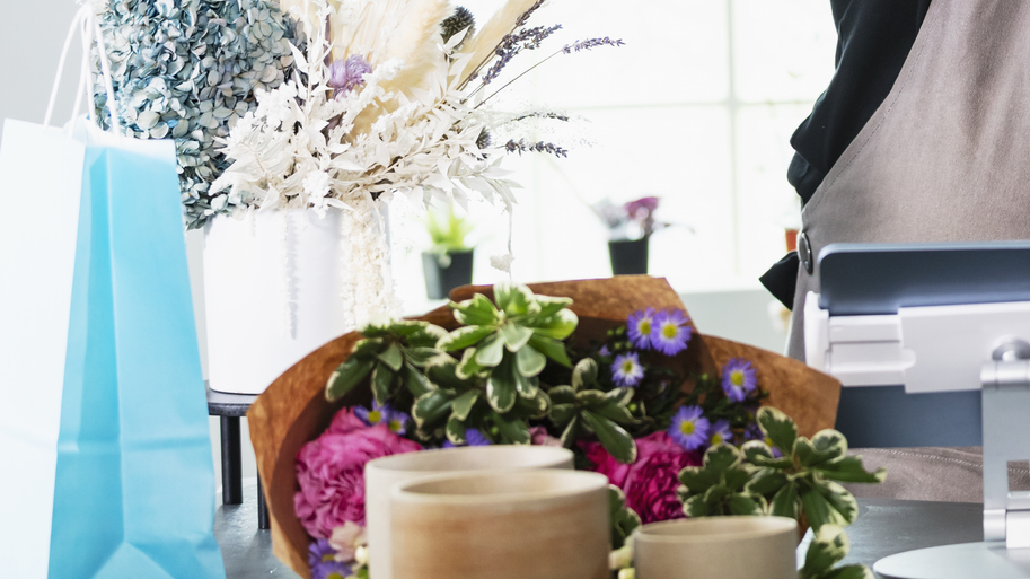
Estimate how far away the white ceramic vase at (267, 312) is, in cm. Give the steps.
Endpoints: (256, 212), (256, 393)
Real size ~ 10.7 cm
Size in pixels = 393 - 212 = 181 px
Focal length ~ 6500 px
Distance = focal length * real size / size in pixels = 6500 * 10.7 / 181 = 384.3 cm
